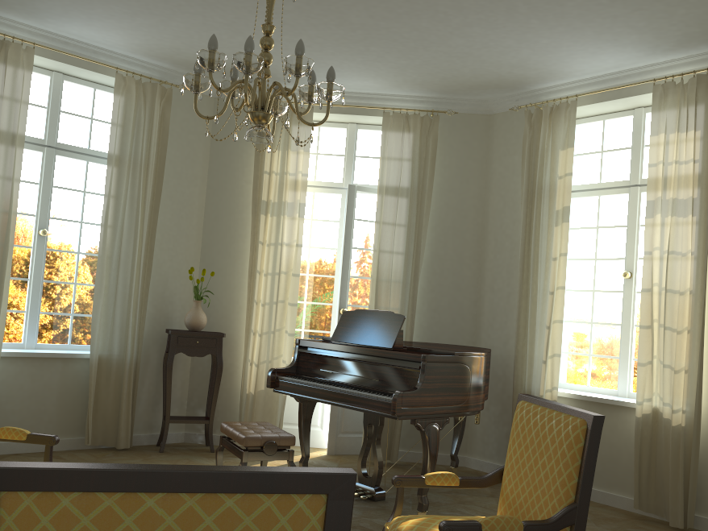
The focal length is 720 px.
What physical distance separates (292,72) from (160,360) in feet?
15.0

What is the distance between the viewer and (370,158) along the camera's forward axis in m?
7.52

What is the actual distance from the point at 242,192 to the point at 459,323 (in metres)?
2.54

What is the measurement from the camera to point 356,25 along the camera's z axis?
552 centimetres

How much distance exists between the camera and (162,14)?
5.65 m

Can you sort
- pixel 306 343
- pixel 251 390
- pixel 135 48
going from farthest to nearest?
1. pixel 251 390
2. pixel 135 48
3. pixel 306 343

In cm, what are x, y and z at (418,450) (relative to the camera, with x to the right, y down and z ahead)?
(64, 181, 695)

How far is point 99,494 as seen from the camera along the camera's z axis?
124 centimetres

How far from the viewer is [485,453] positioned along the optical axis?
6742 millimetres

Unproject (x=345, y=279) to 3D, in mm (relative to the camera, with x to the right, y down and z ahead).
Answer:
(-83, 137, 7127)

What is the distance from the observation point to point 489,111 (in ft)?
23.4

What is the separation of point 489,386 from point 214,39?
4.64 metres

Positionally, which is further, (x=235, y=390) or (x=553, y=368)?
(x=235, y=390)

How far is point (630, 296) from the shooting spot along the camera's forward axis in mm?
6096

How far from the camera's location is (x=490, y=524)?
2.44 metres

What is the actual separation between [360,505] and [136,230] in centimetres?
323

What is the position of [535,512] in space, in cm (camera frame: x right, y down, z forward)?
(71, 96, 275)

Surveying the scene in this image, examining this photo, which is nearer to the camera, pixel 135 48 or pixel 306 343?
pixel 306 343

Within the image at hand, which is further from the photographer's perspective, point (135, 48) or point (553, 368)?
point (135, 48)

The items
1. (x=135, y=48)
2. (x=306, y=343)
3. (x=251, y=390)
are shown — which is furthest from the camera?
(x=251, y=390)

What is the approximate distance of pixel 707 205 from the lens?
5.26m

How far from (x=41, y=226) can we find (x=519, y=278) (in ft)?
14.2

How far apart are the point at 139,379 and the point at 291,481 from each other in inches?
232
